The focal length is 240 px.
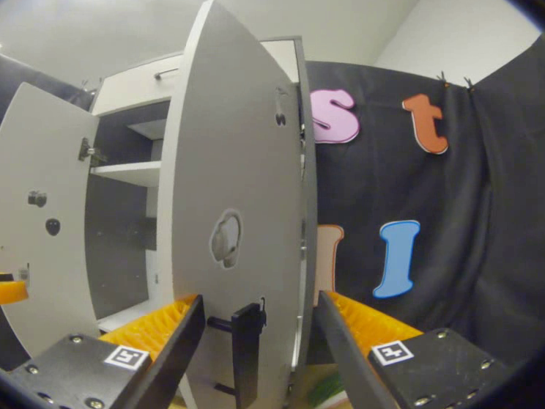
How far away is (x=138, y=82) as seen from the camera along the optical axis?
0.407 metres

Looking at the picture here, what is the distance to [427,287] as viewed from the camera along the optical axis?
689 millimetres

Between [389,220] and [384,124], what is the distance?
0.375 metres

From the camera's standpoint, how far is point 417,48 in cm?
99.5

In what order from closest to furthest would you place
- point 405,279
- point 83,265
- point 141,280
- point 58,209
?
point 58,209
point 83,265
point 141,280
point 405,279

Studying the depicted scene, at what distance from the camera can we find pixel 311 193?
1.143ft

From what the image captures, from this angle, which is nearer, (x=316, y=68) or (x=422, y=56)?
(x=316, y=68)

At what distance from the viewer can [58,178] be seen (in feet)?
1.043

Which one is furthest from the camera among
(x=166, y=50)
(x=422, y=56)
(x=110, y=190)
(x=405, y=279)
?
(x=166, y=50)

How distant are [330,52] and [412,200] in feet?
5.484

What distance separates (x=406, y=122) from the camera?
70.3 cm

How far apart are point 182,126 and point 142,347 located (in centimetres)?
14.5

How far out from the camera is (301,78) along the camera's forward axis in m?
0.374

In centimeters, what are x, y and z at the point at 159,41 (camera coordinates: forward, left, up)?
(118.0, 81.6, 137.1)

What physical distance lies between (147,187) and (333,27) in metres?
1.779

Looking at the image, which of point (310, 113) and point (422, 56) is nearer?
point (310, 113)

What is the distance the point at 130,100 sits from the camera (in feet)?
1.324

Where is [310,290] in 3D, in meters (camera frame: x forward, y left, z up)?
(0.338, -0.060, -0.151)

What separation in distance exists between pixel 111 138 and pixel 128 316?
0.544 metres

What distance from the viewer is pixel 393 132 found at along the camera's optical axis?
27.86 inches

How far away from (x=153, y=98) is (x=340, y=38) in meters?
1.753

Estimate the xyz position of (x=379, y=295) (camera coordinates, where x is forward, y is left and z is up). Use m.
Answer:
(0.719, -0.387, -0.370)

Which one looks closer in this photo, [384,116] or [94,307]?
[94,307]
